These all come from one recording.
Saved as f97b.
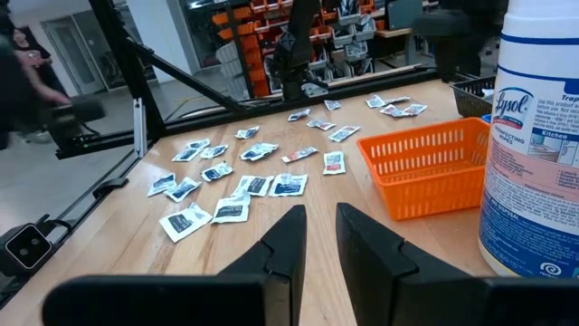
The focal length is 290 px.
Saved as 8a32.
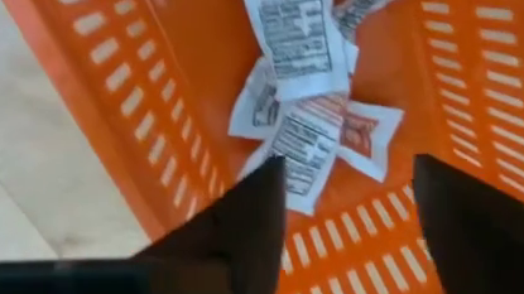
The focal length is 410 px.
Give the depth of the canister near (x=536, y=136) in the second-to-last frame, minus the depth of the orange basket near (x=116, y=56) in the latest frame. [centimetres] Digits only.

6.5

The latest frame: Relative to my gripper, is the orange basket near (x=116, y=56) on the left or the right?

left

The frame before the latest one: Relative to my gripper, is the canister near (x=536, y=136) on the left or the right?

right

